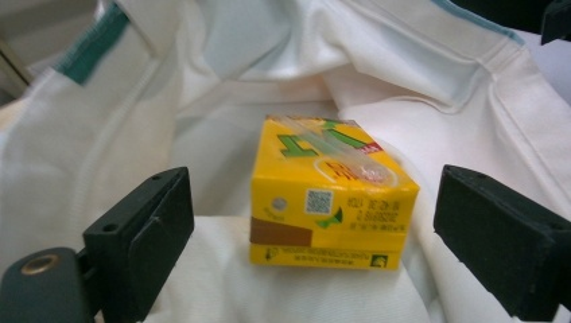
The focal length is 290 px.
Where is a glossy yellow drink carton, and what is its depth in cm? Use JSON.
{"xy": [331, 217], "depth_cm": 11.3}
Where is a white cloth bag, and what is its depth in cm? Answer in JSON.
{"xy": [155, 98], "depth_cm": 14.4}
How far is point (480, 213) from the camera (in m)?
0.08
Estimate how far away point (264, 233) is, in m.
0.12
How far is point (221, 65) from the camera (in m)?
0.19
